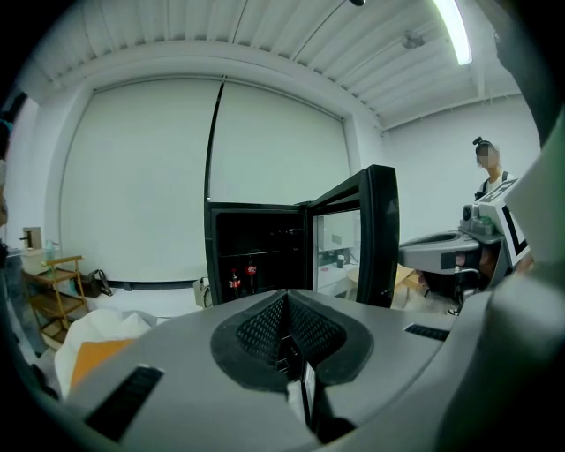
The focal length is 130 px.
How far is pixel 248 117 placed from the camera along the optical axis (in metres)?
1.094

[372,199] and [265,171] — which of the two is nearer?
[372,199]

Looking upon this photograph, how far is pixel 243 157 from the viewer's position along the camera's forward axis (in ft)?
3.656

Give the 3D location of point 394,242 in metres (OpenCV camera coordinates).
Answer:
(0.128, 0.019, 0.128)

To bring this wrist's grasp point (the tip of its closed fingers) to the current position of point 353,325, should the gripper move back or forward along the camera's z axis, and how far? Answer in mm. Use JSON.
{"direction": "back", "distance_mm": 56}

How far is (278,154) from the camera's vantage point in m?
1.253

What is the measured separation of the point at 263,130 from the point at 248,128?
0.504 ft

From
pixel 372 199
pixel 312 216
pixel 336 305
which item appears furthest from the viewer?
pixel 312 216

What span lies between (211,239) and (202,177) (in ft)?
2.880

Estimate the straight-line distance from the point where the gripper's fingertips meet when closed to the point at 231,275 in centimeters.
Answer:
59.0

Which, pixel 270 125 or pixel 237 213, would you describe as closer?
pixel 237 213

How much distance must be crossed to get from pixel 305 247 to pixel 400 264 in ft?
1.206

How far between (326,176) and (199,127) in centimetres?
142.5

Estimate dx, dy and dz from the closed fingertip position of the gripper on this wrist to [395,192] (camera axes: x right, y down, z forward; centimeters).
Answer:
(12.2, -9.2, 1.6)

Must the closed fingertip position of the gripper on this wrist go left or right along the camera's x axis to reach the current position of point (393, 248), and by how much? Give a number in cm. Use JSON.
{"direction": "right", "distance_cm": 11.9}

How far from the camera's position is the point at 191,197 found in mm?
935

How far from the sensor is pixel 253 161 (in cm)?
115.6

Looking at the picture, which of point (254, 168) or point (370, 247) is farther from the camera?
point (254, 168)

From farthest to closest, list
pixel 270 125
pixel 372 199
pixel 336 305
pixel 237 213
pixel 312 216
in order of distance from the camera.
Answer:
pixel 270 125 → pixel 312 216 → pixel 237 213 → pixel 372 199 → pixel 336 305

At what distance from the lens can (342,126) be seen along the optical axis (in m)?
1.655

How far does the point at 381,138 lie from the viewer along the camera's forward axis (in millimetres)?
1886

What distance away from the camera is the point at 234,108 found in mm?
1020

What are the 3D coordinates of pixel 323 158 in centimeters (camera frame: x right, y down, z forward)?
(49.0, -82.3, 149.5)

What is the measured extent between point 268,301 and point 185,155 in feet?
4.217

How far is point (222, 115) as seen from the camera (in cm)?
98.5

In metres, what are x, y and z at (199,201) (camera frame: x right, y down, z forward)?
(-0.683, -0.193, 0.967)

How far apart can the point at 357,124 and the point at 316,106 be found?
680 mm
